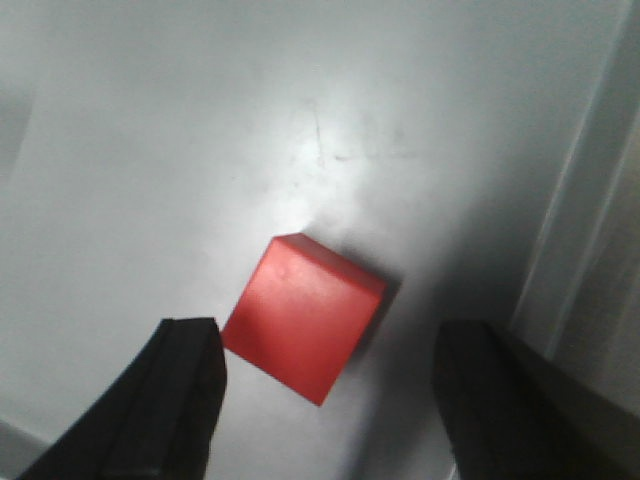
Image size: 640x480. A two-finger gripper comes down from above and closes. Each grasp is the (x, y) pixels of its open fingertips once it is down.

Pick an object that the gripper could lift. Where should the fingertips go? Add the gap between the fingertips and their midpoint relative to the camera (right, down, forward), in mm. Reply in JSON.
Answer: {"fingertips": [[238, 254], [393, 339]], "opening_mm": 57, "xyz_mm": [-3, 25, 161]}

